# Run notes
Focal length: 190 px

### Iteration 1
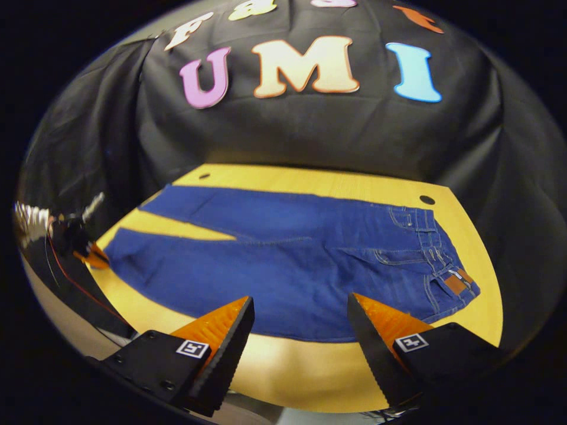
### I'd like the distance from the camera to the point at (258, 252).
Maybe 367 millimeters.

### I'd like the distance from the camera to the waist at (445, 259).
I'd say 271 millimeters.

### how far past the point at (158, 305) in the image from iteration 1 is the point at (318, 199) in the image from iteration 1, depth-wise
Depth difference is 269 millimeters.


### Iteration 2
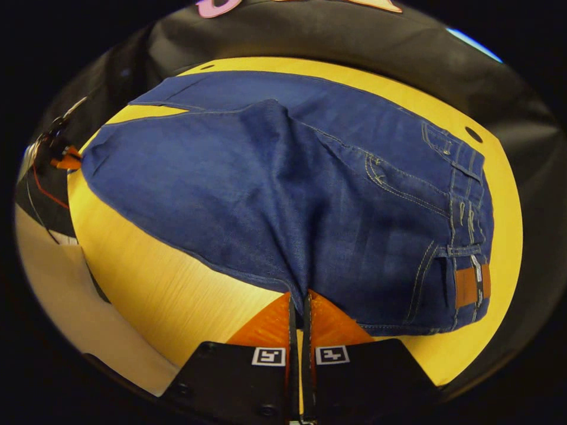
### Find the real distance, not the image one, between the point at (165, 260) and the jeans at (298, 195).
Roughly 169 millimeters.

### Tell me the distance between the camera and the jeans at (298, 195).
Roughly 176 millimeters from the viewpoint.

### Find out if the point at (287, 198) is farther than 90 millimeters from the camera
yes

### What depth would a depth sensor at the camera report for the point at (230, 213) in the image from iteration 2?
Estimated at 183 millimeters.

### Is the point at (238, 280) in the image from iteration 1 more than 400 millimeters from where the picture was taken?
no

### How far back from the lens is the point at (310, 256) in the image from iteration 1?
Depth: 347 millimeters.

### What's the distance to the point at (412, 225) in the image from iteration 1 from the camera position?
Around 376 millimeters.

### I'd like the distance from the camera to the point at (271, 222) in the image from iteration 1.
Depth: 454 millimeters.

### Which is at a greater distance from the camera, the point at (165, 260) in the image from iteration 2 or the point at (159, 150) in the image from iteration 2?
The point at (159, 150) in the image from iteration 2 sits farther back.

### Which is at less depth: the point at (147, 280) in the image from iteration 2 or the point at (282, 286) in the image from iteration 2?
That would be the point at (282, 286) in the image from iteration 2.

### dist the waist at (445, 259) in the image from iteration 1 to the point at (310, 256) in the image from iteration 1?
It's about 289 millimeters.

